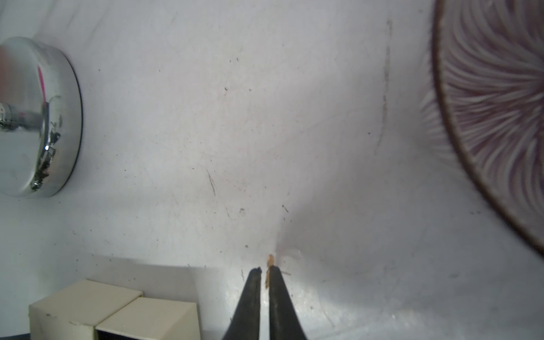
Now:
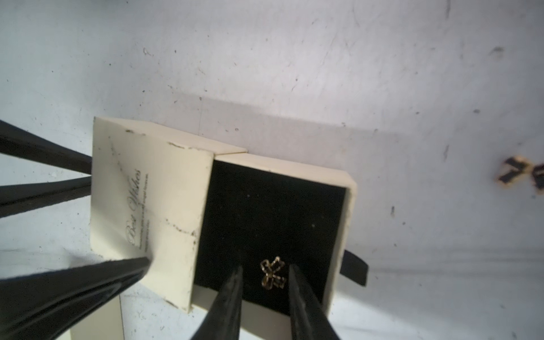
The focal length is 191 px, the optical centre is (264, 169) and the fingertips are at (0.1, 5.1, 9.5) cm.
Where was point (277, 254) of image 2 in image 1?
out of view
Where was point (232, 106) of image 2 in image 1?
[128, 261]
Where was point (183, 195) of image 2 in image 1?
out of view
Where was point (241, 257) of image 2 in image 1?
out of view
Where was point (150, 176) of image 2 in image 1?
out of view
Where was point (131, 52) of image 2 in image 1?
[65, 234]
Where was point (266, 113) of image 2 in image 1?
[148, 263]
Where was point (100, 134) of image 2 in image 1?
[33, 317]
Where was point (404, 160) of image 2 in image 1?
[225, 283]
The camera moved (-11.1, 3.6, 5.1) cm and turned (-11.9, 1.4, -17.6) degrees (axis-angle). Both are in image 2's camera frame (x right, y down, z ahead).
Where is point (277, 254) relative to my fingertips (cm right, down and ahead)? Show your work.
Same point in image 1: out of view, so can't triangulate
Depth ≈ 9.6 cm
Right of the camera ≈ 0.7 cm
Down from the camera ≈ 4.0 cm
Offset = (right, down, depth) − fingertips = (0.7, 4.0, 9.6) − (0.1, 5.1, 9.5) = (0.6, -1.1, 0.1) cm
If I closed now, would that point be between the fingertips? maybe
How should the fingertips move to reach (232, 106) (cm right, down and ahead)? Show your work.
Same point in image 1: (128, 261)
Lens distortion: small
Corrected for the turn = (128, 261) rotated by (11.9, -1.4, 17.6) degrees = (113, 175)
Parallax in x = 113 − 232 = -119 px
Pixels from centre = 113 − 264 = -151 px
Depth = (focal length × move right − pixels from centre × move ahead) ÷ parallax = (191 × (-11.1) − (-151) × 5.1) ÷ (-119) = (-2120.1 − (-770.1)) ÷ (-119) = -1350 ÷ (-119) = 11.3 cm
Right of the camera ≈ -1.9 cm
Down from the camera ≈ -3.5 cm
Offset = (right, down, depth) − fingertips = (-1.9, -3.5, 11.3) − (0.1, 5.1, 9.5) = (-2.0, -8.6, 1.8) cm
If I closed now, would that point be between the fingertips? no
